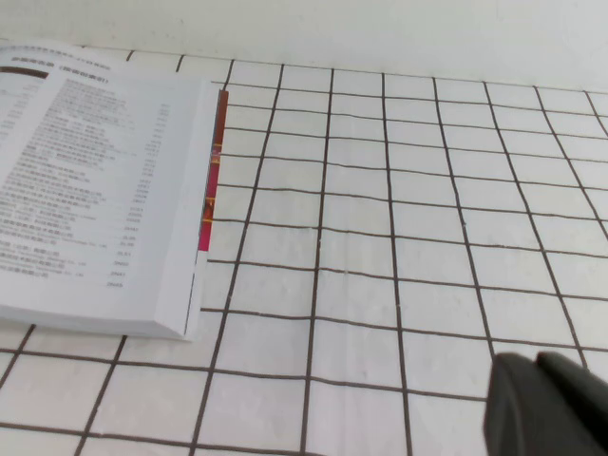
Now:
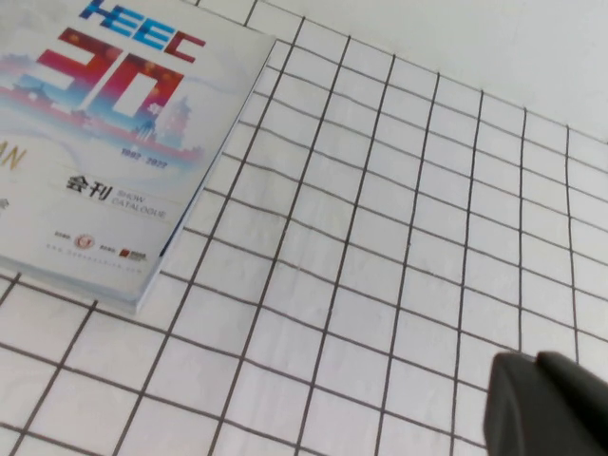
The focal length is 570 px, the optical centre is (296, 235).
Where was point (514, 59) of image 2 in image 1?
[504, 37]
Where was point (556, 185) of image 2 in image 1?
[599, 141]
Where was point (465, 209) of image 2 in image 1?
[512, 181]
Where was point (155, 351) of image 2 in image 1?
[200, 393]
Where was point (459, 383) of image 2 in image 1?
[584, 350]
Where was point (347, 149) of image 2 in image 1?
[362, 156]
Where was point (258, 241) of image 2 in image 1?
[292, 256]
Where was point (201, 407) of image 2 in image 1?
[272, 445]
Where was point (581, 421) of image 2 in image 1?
on the gripper
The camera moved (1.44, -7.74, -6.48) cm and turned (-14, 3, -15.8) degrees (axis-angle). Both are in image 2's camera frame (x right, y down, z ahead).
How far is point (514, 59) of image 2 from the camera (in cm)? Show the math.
In image 1: (504, 37)
Lens distortion: small
Without the rotation = (504, 37) rotated by (14, -3, 15.8) degrees = (562, -59)
Parallax in y = -59 - 59 = -118 px
Pixels from centre = -59 - 235 = -294 px
Depth = (focal length · move down - pixels from centre · move ahead) / parallax = (570 · (-7.74) - (-294) · (-6.48)) / (-118) = (-4411.8 - 1905.12) / (-118) = -6316.92 / (-118) = 53.5 cm
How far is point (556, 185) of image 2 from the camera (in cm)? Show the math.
In image 1: (599, 141)
Lens distortion: small
Without the rotation = (599, 141) rotated by (14, -3, 15.8) degrees = (611, 83)
Parallax in y = 83 - 185 = -102 px
Pixels from centre = 83 - 235 = -152 px
Depth = (focal length · move down - pixels from centre · move ahead) / parallax = (570 · (-7.74) - (-152) · (-6.48)) / (-102) = (-4411.8 - 984.96) / (-102) = -5396.76 / (-102) = 52.9 cm
